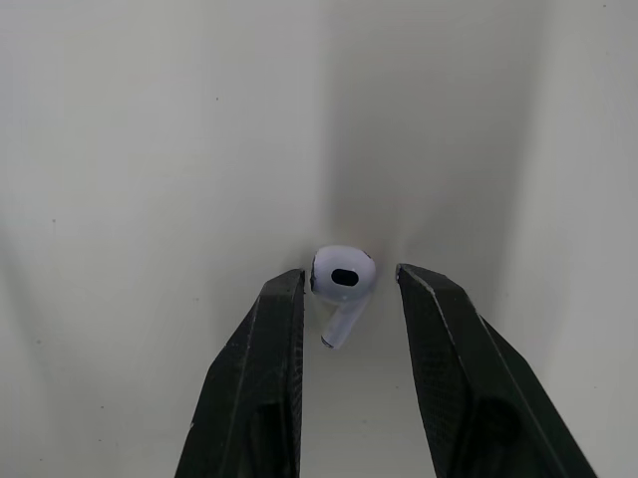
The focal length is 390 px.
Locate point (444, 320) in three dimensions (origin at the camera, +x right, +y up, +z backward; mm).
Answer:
(22, -14, -69)

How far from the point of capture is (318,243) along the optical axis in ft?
0.33

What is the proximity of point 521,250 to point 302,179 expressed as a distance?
59 mm

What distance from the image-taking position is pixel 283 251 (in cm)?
10.0

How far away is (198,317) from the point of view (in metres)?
0.11

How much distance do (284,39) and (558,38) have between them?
59 mm

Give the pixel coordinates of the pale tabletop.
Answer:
[150,149]

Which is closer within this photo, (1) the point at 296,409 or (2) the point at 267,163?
(1) the point at 296,409

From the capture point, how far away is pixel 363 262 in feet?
0.31

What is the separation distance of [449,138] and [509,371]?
0.05m

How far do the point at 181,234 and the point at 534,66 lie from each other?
91 mm

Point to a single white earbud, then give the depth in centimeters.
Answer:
[344,285], 9.3 centimeters

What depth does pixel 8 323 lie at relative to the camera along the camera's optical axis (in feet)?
0.36

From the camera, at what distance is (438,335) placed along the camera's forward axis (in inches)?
2.76

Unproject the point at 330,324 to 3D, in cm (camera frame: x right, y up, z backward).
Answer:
(0.2, -2.2, -10.2)

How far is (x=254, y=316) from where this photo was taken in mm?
73

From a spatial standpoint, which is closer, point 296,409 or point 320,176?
point 296,409

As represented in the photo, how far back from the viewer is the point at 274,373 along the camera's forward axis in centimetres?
6.3
